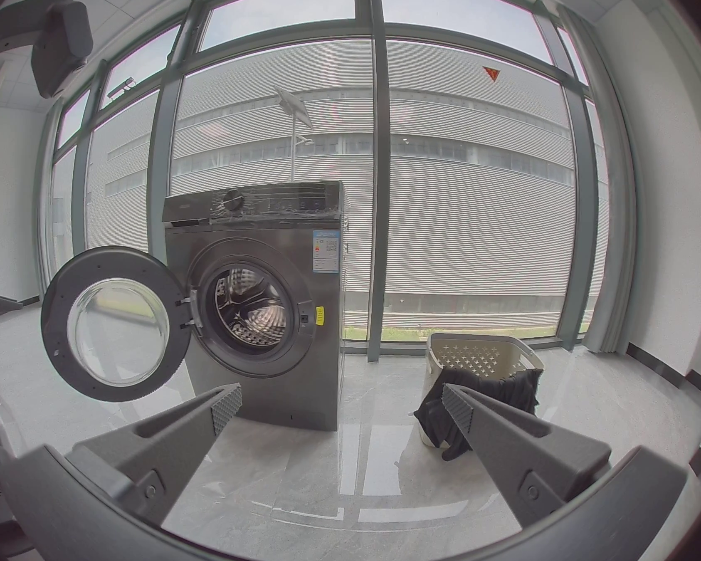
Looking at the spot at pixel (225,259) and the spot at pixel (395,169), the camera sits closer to the spot at pixel (225,259).
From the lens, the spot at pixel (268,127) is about 107 centimetres away.
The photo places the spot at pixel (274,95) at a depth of 102 centimetres.
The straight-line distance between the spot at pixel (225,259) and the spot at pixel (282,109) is 108 centimetres.
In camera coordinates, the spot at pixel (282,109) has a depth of 104 centimetres.
